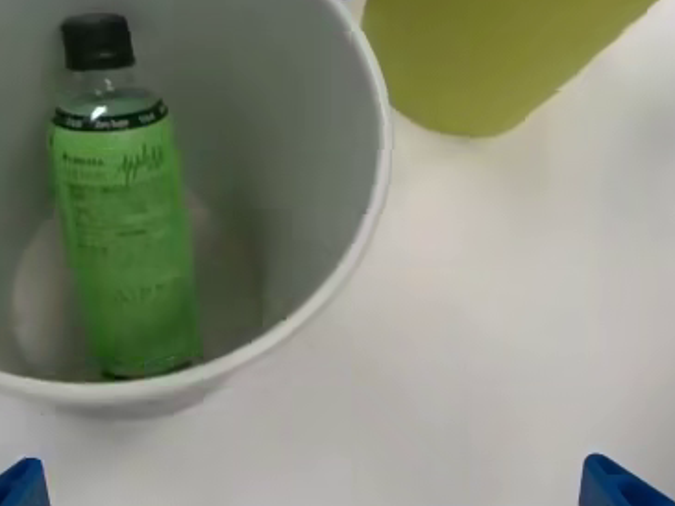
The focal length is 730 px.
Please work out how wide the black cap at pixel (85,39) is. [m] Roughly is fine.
About 0.03 m across.
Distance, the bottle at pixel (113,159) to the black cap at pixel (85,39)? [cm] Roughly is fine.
Estimated: 6 cm.
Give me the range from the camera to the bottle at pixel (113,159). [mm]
Around 321 mm.
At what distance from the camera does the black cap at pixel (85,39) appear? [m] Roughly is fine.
Roughly 0.32 m from the viewpoint.
